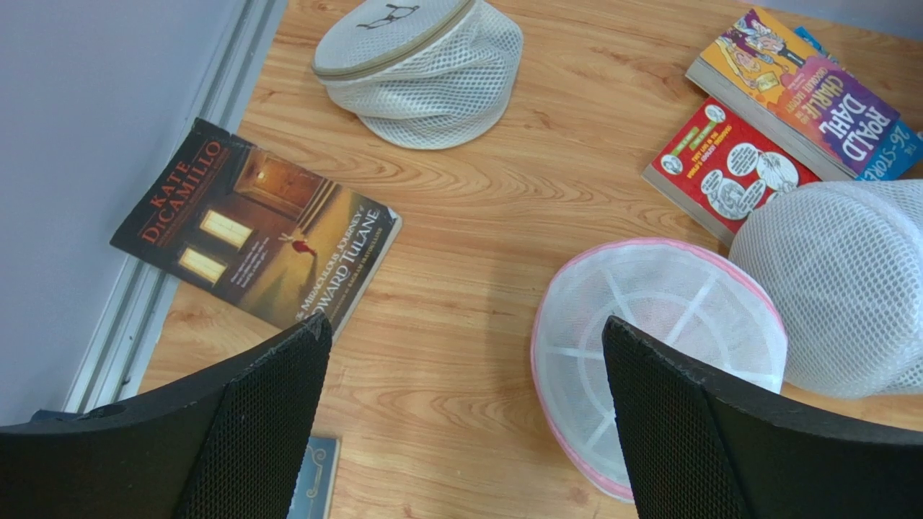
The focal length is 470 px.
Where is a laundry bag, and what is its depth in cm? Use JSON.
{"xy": [414, 65], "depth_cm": 37.4}
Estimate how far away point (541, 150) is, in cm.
47.0
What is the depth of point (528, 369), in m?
0.394
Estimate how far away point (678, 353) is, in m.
0.108
